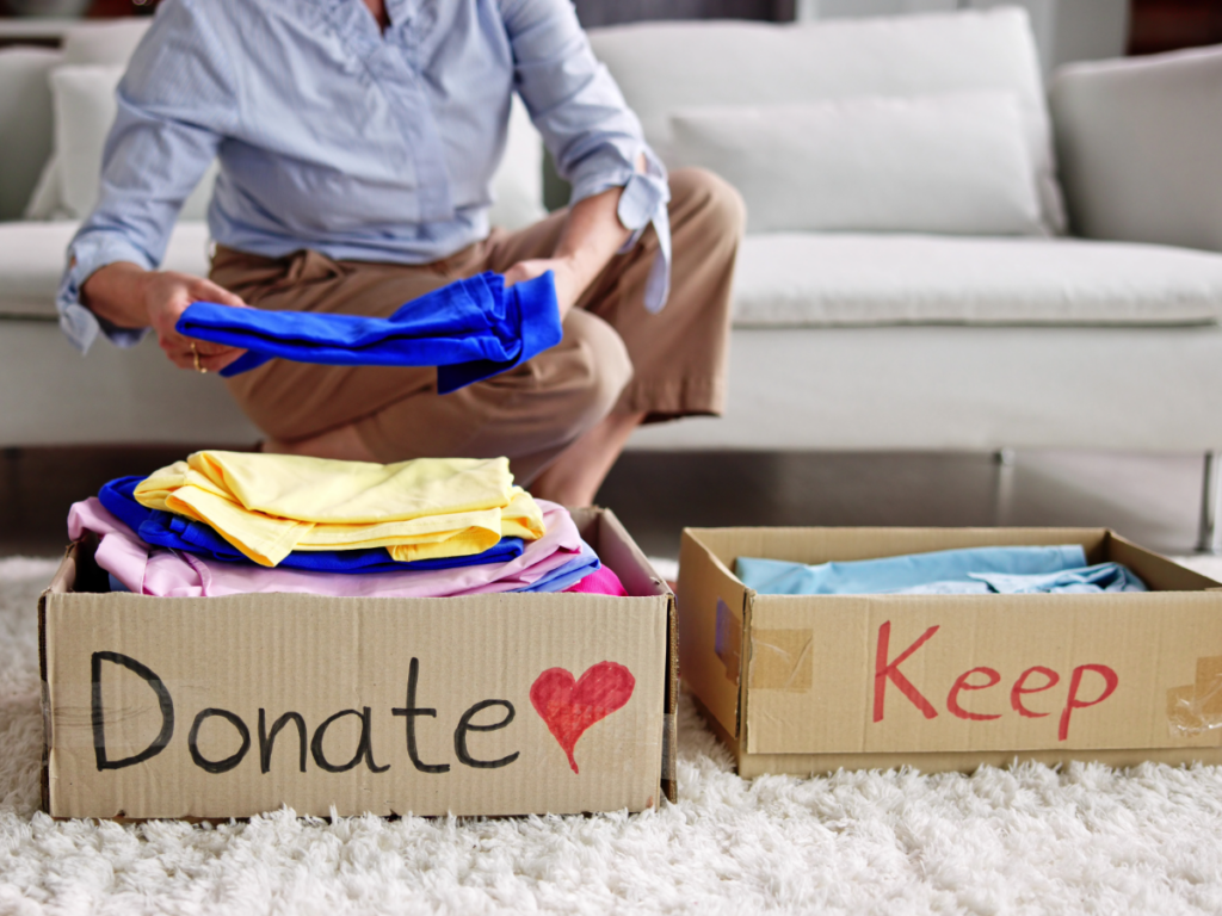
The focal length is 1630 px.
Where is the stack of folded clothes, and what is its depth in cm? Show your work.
Location: (333, 530)
Edges: (68, 520), (592, 550)
Size in pixels = √((592 − 68)² + (550 − 520)²) = 525 px
True size ≈ 35.6 cm
Depth = focal length × true size ÷ size in pixels = 1630 × 35.6 ÷ 525 = 110.5 cm
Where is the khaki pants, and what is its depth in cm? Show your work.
Location: (529, 390)
Edges: (229, 383), (727, 313)
Size in pixels = √((727 − 229)² + (383 − 313)²) = 503 px
True size ≈ 47.0 cm
Depth = focal length × true size ÷ size in pixels = 1630 × 47.0 ÷ 503 = 152.3 cm
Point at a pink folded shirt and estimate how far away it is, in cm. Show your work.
Location: (252, 577)
Edges: (68, 534), (574, 556)
Size in pixels = √((574 − 68)² + (556 − 534)²) = 506 px
True size ≈ 34.2 cm
Depth = focal length × true size ÷ size in pixels = 1630 × 34.2 ÷ 506 = 110.2 cm
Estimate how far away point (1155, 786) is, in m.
1.15
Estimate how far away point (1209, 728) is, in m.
1.18
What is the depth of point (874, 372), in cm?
178.9
